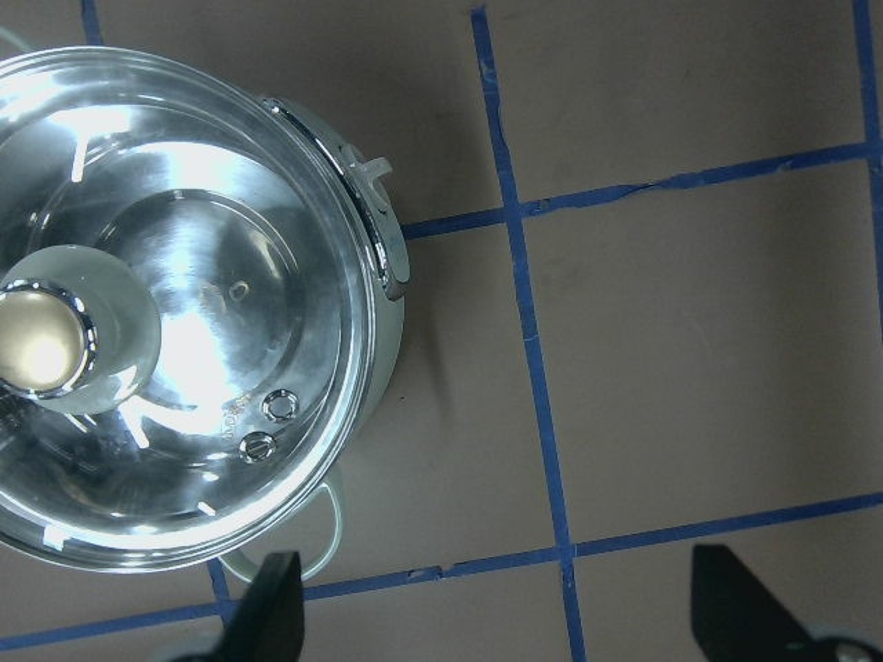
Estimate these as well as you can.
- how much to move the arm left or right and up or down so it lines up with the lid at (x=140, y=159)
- 17.2 centimeters to the left, then 12.7 centimeters up
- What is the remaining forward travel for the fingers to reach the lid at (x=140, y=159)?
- 19.0 centimeters
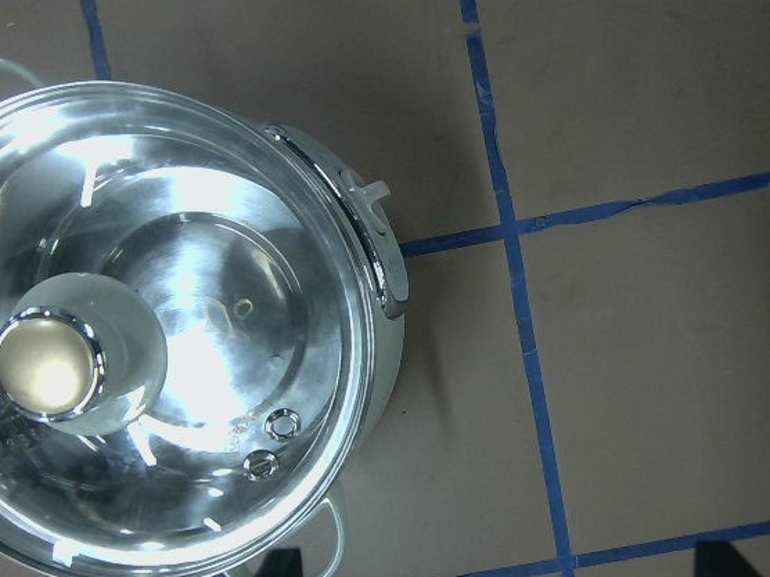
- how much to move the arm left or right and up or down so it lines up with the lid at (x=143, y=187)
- 17.7 centimeters to the left, then 11.2 centimeters up
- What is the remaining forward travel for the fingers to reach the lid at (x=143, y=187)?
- 20.2 centimeters
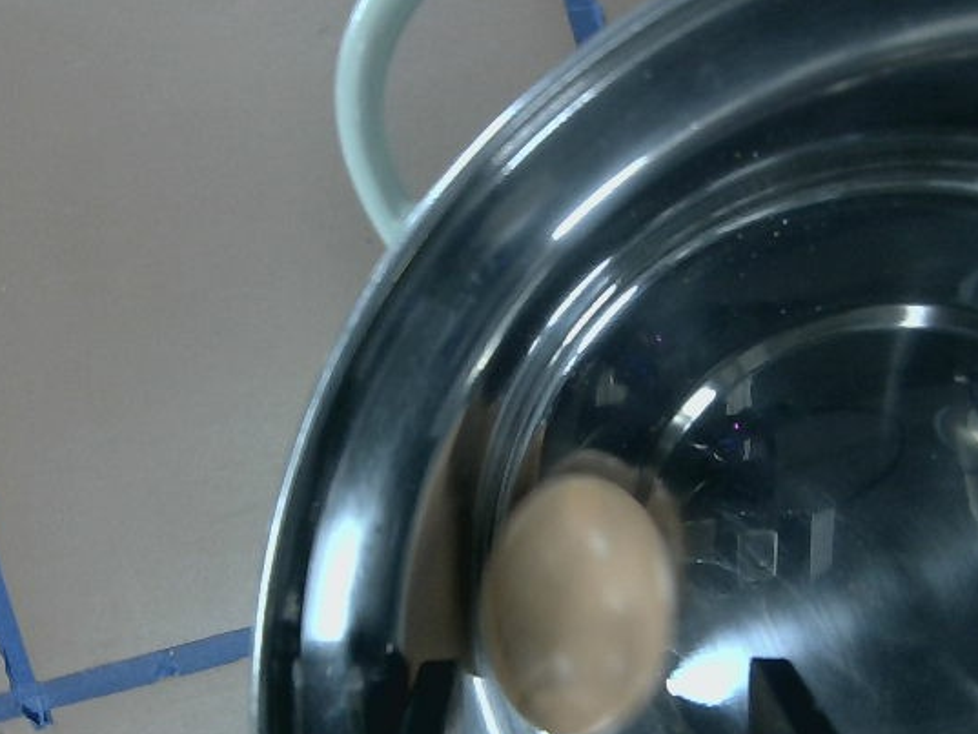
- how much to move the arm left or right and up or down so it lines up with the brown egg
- 0.4 centimeters to the left, then 1.8 centimeters up
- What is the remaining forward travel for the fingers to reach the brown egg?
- 2.1 centimeters
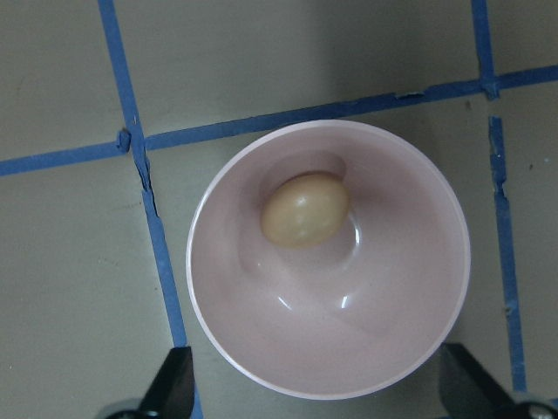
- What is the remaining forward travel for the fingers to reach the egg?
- 9.0 centimeters
